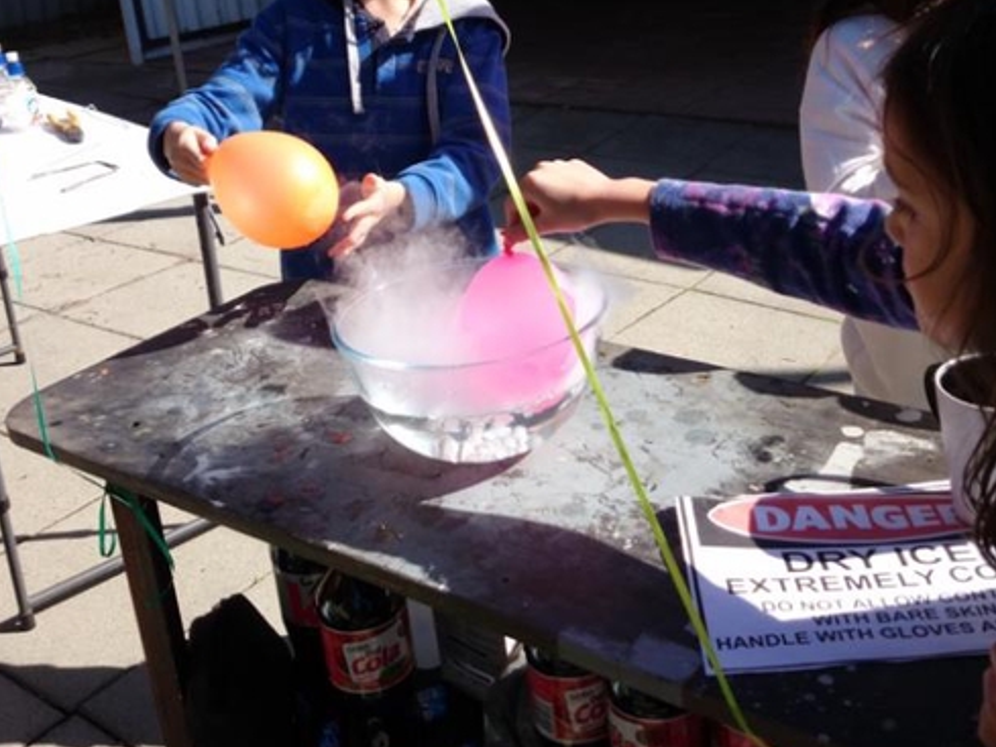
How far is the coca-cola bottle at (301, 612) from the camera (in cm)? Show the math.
Edge pixels: (295, 554), (314, 694)
Physical size: about 22.1 cm
Apparent size = sqrt((314 - 295)^2 + (694 - 554)^2) = 141 px
Focal length: about 1230 px
Distance = focal length * physical size / apparent size = 1230 * 22.1 / 141 = 192.8 cm
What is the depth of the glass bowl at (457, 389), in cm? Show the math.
Edge pixels: (332, 343), (606, 309)
Physical size: about 32.3 cm
Apparent size = sqrt((606 - 332)^2 + (343 - 309)^2) = 276 px
Distance = focal length * physical size / apparent size = 1230 * 32.3 / 276 = 143.9 cm
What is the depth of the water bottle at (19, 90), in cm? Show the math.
Edge pixels: (16, 51), (15, 129)
Physical size: about 21.1 cm
Apparent size = sqrt((16 - 15)^2 + (129 - 51)^2) = 78 px
Distance = focal length * physical size / apparent size = 1230 * 21.1 / 78 = 332.7 cm
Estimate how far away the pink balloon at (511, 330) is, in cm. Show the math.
Edge pixels: (515, 250), (515, 408)
Physical size: about 19.1 cm
Apparent size = 408 - 250 = 158 px
Distance = focal length * physical size / apparent size = 1230 * 19.1 / 158 = 148.7 cm
